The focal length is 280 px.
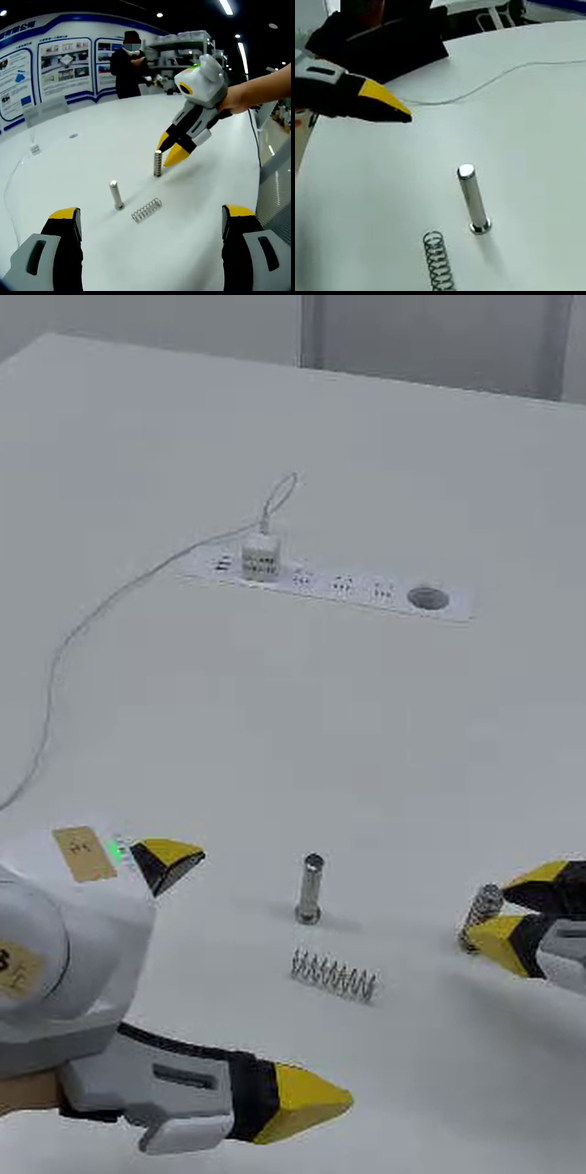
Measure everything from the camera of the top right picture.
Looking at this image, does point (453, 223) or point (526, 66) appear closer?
point (453, 223)

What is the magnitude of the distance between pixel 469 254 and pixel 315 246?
160 mm

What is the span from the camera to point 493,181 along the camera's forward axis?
251 mm

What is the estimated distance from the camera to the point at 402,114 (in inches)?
8.64

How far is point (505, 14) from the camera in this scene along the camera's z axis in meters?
2.280

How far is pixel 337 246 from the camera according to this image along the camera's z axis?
0.241 m

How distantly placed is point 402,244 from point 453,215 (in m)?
0.049

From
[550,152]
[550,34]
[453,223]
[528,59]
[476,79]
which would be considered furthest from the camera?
[550,34]

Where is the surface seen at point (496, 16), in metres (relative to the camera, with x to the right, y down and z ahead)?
(0.344, -1.007, 2.016)

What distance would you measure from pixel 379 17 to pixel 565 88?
714mm

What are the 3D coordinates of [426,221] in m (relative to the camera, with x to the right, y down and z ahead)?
(-0.014, 0.062, 0.233)

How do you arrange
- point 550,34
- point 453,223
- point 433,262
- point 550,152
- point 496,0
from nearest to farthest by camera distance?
point 433,262, point 453,223, point 550,152, point 550,34, point 496,0

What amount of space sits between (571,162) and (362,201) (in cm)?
21.3

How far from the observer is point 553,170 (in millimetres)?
241

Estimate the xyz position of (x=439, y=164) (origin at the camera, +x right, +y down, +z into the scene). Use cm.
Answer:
(-0.1, 2.0, 29.3)

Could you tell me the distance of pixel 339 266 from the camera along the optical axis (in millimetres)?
220

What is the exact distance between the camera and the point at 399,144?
349mm

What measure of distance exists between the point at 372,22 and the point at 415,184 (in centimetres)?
74.2

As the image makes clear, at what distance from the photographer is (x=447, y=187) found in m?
0.260

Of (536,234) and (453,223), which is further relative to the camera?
(453,223)

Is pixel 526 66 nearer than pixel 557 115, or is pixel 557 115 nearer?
pixel 557 115

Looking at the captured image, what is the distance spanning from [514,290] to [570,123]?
21.0 cm

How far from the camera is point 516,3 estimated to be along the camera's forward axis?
8.081ft
